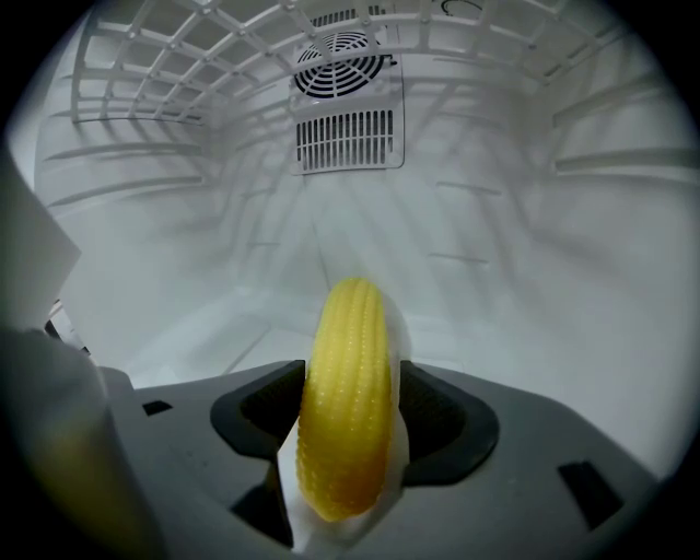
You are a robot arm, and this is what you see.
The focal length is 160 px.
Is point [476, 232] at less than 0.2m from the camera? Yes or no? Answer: yes
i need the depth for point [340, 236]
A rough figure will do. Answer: 0.14m
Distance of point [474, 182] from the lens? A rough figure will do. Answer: 0.10m
